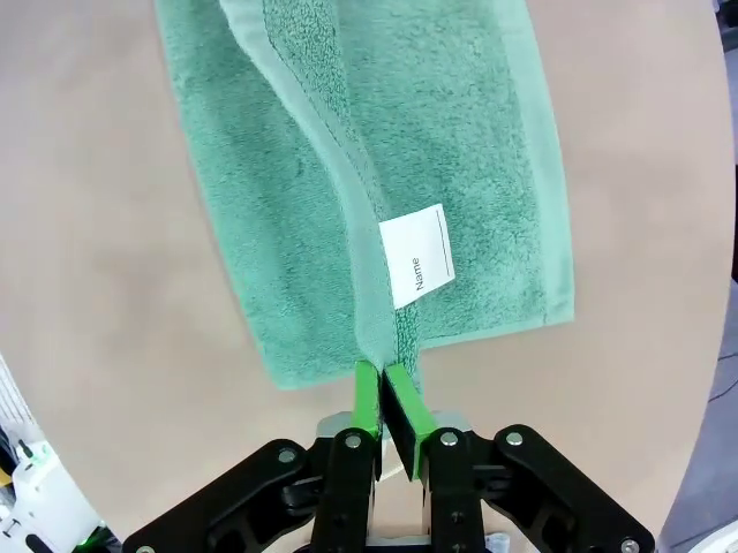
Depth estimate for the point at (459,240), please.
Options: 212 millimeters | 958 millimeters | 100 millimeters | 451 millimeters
212 millimeters
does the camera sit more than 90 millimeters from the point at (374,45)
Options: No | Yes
Yes
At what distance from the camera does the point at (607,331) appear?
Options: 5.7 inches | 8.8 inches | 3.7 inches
8.8 inches
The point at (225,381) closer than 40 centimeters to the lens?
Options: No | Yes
Yes
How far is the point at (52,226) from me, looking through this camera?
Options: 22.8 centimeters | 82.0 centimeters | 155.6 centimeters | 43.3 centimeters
22.8 centimeters
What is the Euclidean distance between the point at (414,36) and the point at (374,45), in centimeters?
2.0 centimeters
